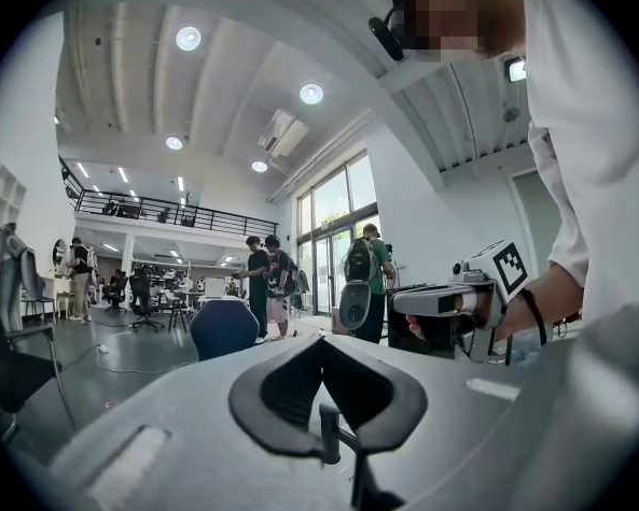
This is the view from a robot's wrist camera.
1. Tell me the distance from the viewpoint to the spot at pixel (249, 339). Use metres. Digits only.
0.99
2. How far away from the viewer does the spot at pixel (183, 296) sit (metres)? Digits only.
3.92
3. closer to camera: the spot at pixel (272, 250) or the spot at pixel (427, 352)?
spot at pixel (427, 352)
4. Tell me which of the spot at pixel (186, 145) and the spot at pixel (403, 183) is more distant from the lens.
spot at pixel (186, 145)
5. Checking: how far is the spot at pixel (427, 217) from my camera right now (metres)? Digits only.
2.48
